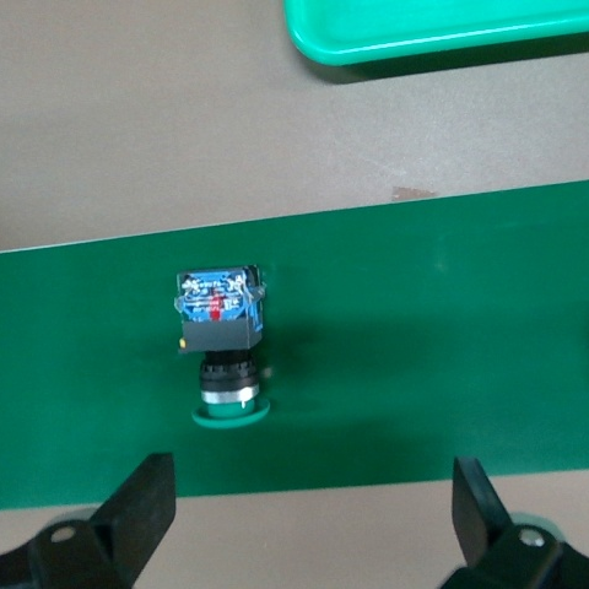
Looking down the gripper's axis, the fingertips are behind the shallow green plastic tray at (336, 31) by 15.7 centimeters.
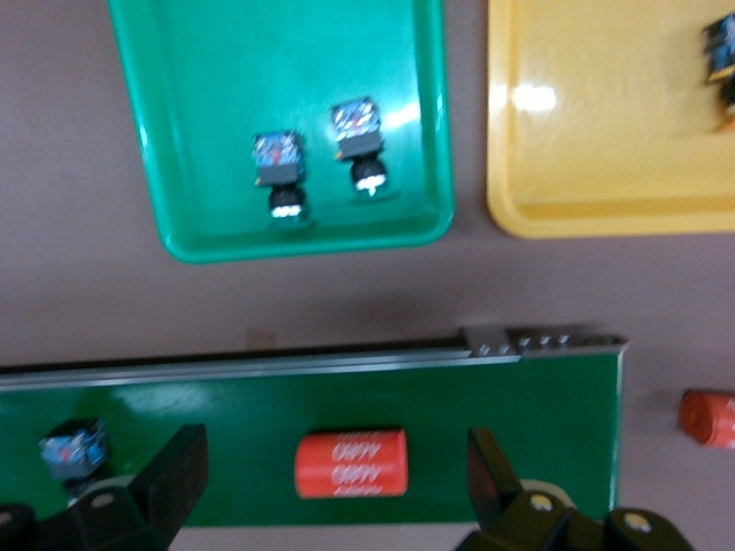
Looking down the gripper's axis, the fingertips are behind the shallow green plastic tray at (223, 71) by 22.7 centimeters.
